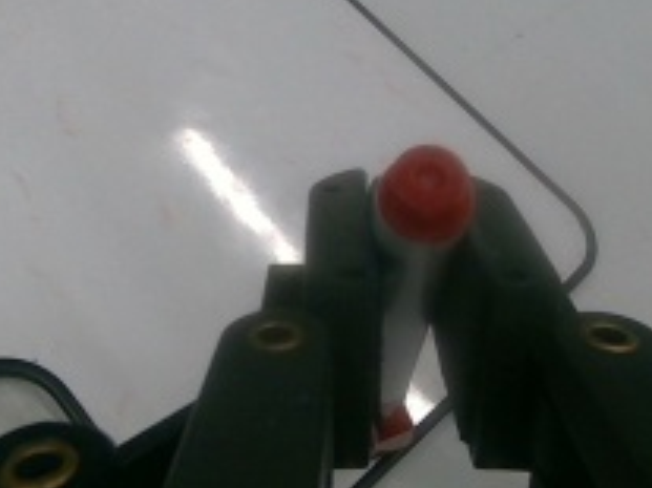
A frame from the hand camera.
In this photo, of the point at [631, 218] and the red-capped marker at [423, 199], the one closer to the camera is the red-capped marker at [423, 199].
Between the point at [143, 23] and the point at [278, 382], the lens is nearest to the point at [278, 382].
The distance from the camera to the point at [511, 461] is 84 millimeters.
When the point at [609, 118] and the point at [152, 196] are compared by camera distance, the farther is the point at [609, 118].
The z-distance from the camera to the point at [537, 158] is 238 millimeters.
